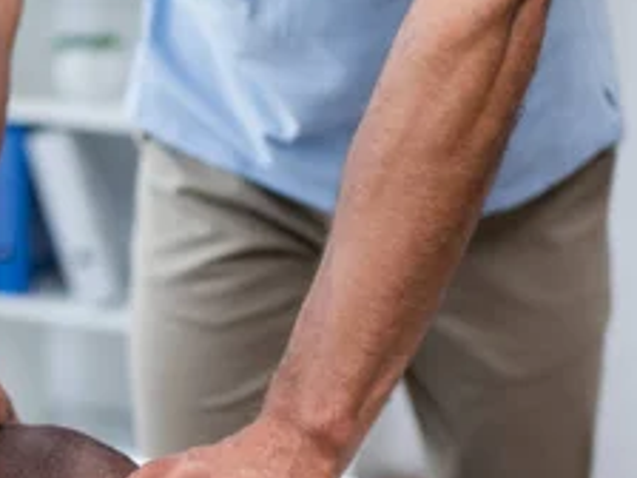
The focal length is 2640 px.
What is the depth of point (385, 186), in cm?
165.1
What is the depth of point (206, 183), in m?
2.062
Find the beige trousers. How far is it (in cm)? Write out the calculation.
Pixel: (456, 374)
Endpoints: (137, 277), (598, 379)
Span in the image = √((598 - 137)² + (379 - 277)²) = 472 px
Real span ≈ 37.0 cm
Distance from the camera = focal length × real span / span in the image = 2640 × 37.0 / 472 = 206.9 cm
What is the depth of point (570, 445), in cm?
208.6
